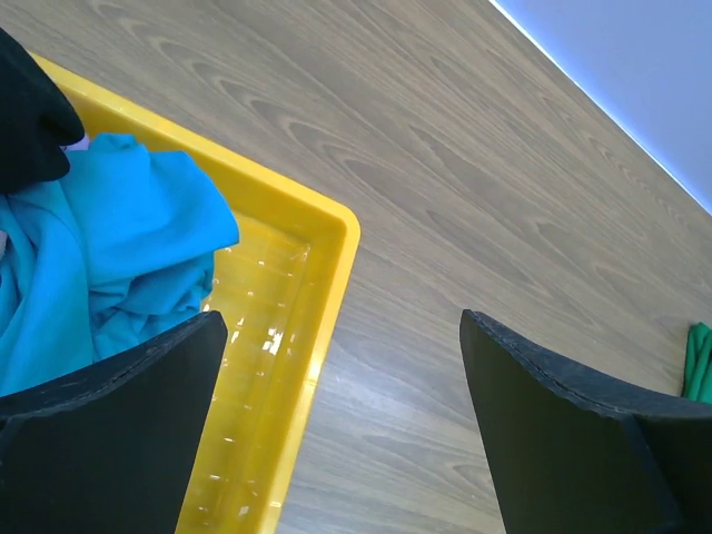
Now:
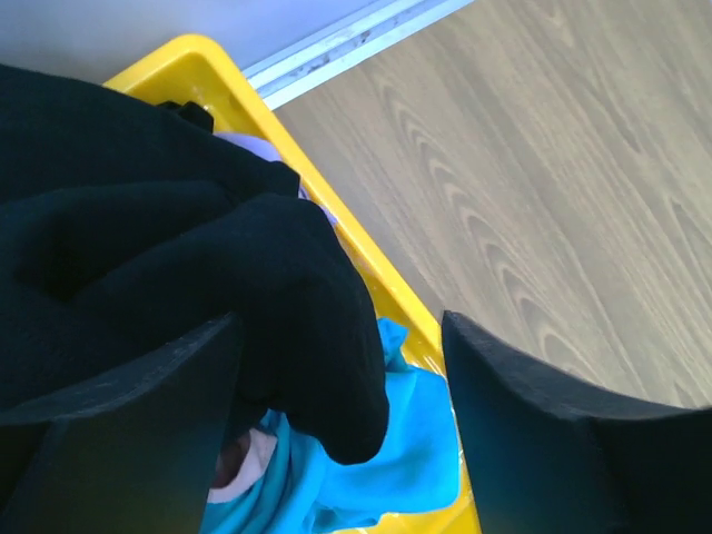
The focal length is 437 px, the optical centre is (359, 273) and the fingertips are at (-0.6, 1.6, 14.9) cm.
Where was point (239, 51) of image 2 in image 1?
out of view
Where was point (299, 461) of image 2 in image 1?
[38, 235]
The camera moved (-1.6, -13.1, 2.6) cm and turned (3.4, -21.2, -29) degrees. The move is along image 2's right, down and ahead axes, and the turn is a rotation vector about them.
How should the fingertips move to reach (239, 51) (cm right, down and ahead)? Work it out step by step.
In image 1: out of view, so can't triangulate
Depth ≈ 28.7 cm
Right of the camera = (x - centre x) * depth / focal length = (239 - 359) * 28.7 / 437 = -7.9 cm
Down from the camera = (y - centre y) * depth / focal length = (51 - 273) * 28.7 / 437 = -14.6 cm
From the fingertips = (right, down, depth) - fingertips = (-7.9, -14.6, 28.7) - (-0.6, 1.6, 14.9) = (-7.3, -16.2, 13.8) cm
Between the fingers? no
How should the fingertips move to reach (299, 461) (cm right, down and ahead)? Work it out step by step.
In image 1: (38, 235)
Lens distortion: small
Without the rotation = (38, 235) rotated by (-3.4, 21.2, 29) degrees = (278, 174)
Shift in y = 174 - 461 = -287 px
Pixels from centre = 174 - 273 = -99 px
Depth = (focal length * move down - pixels from centre * move ahead) / shift = (437 * (-13.1) - (-99) * 2.6) / (-287) = (-5724.7 - (-257.4)) / (-287) = -5467.3 / (-287) = 19.0 cm
Right of the camera = (x - centre x) * depth / focal length = (299 - 359) * 19.0 / 437 = -2.6 cm
Down from the camera = (y - centre y) * depth / focal length = (461 - 273) * 19.0 / 437 = 8.2 cm
From the fingertips = (right, down, depth) - fingertips = (-2.6, 8.2, 19.0) - (-0.6, 1.6, 14.9) = (-2.0, 6.6, 4.1) cm
Between the fingers? no
